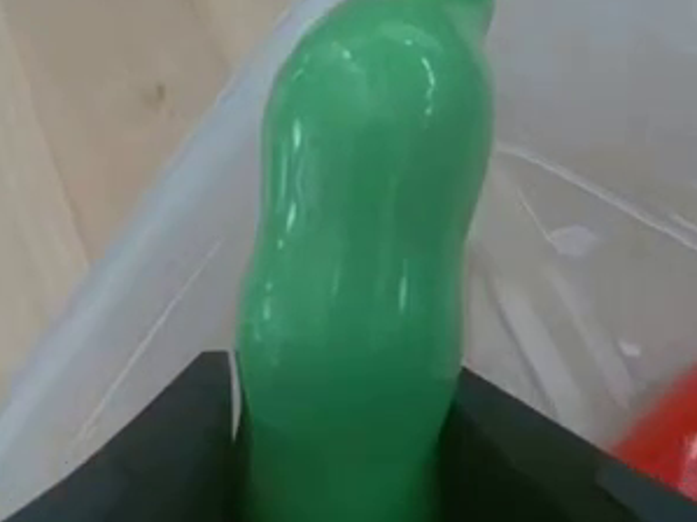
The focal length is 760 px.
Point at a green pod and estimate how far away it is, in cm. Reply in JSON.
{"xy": [381, 96], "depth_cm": 8.2}
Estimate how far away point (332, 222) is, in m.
0.084
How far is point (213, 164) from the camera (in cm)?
18.1
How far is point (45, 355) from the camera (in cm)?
18.1
